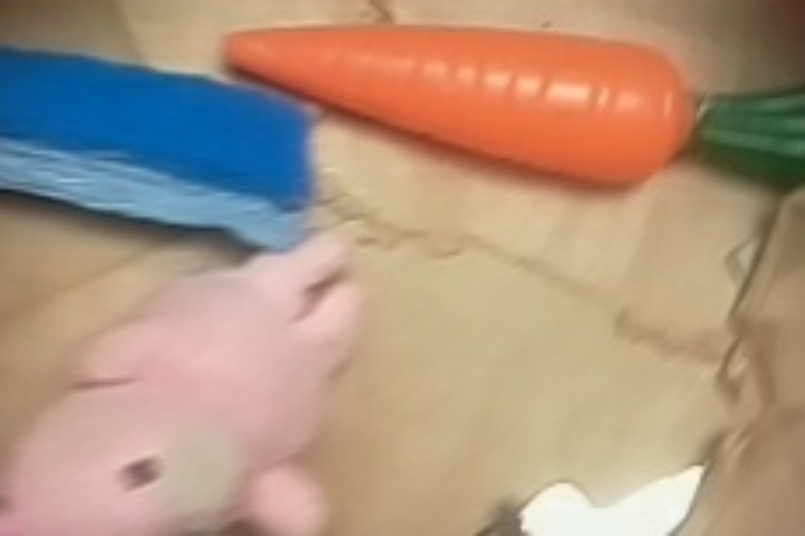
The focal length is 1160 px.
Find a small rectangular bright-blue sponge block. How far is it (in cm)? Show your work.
Pixel: (96, 134)
Endpoints: (122, 214), (153, 70)
Size in pixels = √((153 - 122)² + (214 - 70)²) = 147 px
Physical size ≈ 2.9 cm
Depth = focal length × physical size / size in pixels = 1160 × 2.9 / 147 = 22.9 cm
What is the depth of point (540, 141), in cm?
23.4
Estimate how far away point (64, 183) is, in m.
0.225
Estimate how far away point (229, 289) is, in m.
0.207
